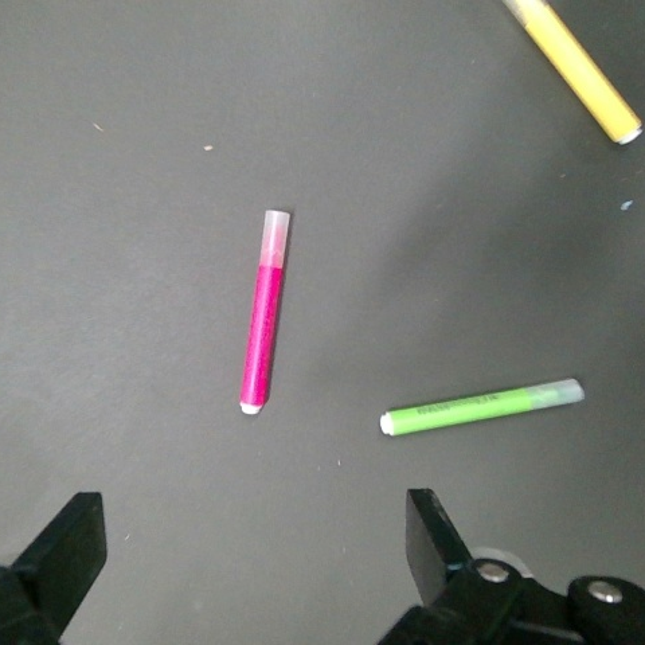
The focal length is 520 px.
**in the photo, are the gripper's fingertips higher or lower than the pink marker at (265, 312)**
lower

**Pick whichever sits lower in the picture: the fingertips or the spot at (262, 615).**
the spot at (262, 615)

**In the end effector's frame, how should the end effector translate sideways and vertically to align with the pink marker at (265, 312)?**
left 0.6 centimetres and up 5.7 centimetres

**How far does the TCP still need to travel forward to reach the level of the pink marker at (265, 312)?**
roughly 18.2 centimetres

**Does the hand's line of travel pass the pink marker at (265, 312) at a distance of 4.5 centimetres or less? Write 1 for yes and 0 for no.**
0

